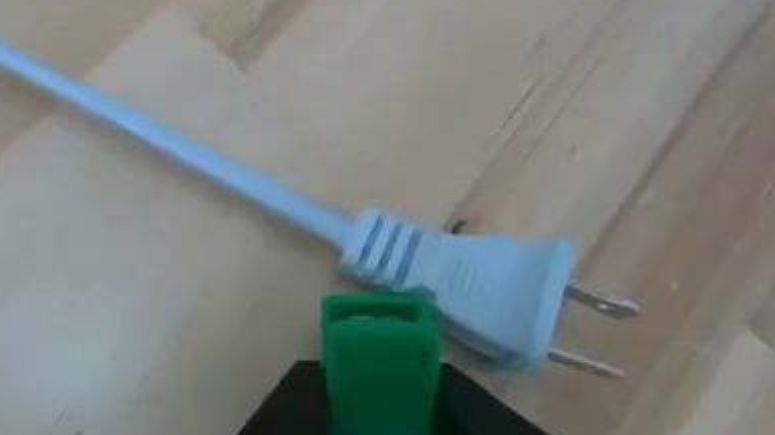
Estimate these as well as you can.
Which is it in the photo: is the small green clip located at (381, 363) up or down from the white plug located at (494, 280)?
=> down
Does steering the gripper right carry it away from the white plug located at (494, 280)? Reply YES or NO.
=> NO
